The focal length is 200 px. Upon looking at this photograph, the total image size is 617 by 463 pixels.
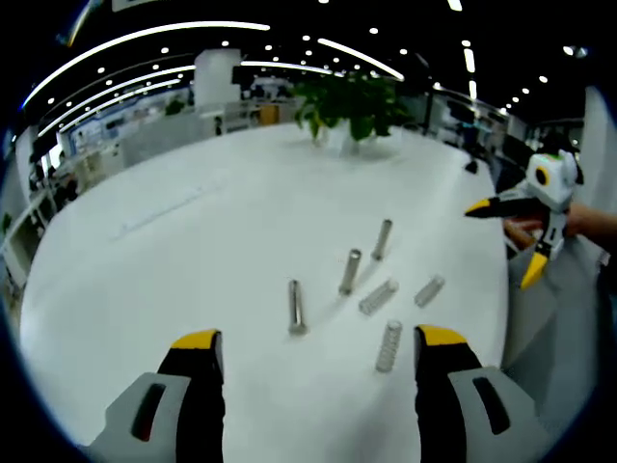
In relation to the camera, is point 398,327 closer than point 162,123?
Yes

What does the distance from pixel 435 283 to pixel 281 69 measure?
621.2 centimetres

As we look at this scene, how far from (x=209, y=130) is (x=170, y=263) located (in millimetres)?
2686

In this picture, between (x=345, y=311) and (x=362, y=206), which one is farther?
(x=362, y=206)

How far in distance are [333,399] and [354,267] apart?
0.124 metres

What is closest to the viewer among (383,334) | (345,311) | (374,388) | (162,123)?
(374,388)

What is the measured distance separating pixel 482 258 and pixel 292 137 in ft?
2.658

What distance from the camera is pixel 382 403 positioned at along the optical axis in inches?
4.88

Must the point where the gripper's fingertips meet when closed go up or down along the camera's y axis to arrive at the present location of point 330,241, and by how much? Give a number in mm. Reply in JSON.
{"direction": "up", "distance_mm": 51}

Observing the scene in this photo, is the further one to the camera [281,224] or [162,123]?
[162,123]

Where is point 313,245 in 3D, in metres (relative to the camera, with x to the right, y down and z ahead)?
(-0.002, 0.012, 0.278)

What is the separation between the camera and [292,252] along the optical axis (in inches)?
10.44

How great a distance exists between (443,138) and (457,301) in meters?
5.307

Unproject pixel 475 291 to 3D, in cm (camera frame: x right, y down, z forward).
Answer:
(22.9, 7.9, 21.8)

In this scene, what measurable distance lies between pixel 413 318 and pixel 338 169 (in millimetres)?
419

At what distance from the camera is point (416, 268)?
0.252m

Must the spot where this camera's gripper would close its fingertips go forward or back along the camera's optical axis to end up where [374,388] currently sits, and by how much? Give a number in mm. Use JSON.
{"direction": "forward", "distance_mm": 21}

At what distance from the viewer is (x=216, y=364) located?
2.96 inches

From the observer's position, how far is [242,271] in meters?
0.234

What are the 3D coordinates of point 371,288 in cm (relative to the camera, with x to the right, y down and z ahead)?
(6.5, 6.0, 22.5)

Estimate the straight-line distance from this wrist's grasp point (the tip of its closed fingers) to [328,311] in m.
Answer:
0.088

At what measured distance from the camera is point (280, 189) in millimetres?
403

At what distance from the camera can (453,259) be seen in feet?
0.877

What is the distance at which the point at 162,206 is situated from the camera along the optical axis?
1.106 feet

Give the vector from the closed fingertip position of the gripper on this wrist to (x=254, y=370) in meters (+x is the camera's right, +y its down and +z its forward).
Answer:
(-0.057, 0.059, 0.029)

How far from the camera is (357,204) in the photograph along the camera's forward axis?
37.6 centimetres

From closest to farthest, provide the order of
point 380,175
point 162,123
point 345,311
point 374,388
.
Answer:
point 374,388
point 345,311
point 380,175
point 162,123
